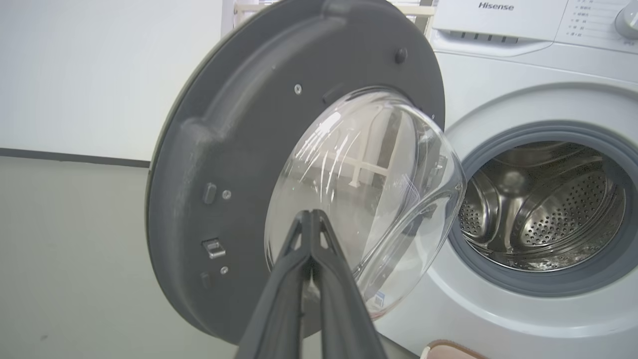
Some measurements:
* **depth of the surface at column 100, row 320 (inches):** 22.4
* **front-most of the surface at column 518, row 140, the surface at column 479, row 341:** surface at column 518, row 140
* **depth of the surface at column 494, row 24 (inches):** 17.2
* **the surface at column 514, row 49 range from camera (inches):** 16.7
